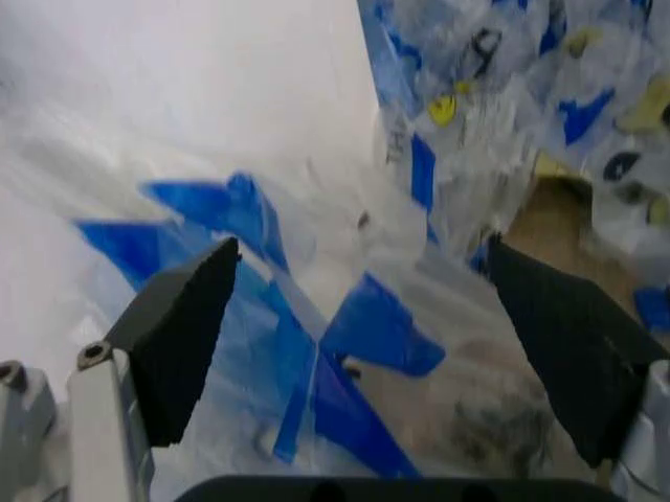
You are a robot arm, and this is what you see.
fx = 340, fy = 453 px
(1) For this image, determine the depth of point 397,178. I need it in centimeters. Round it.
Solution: 64 cm
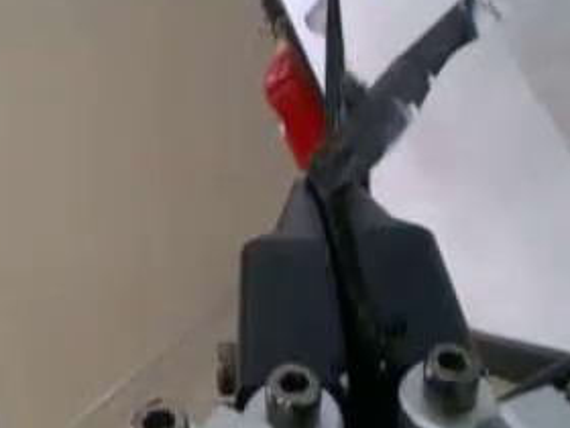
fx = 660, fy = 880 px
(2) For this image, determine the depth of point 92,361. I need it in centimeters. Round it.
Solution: 206 cm
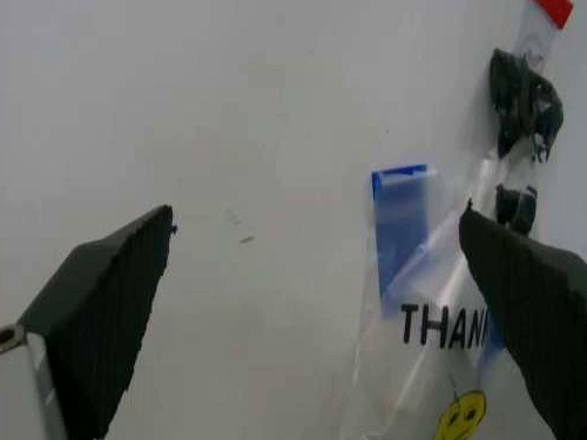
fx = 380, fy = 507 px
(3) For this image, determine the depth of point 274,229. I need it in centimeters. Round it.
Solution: 36 cm
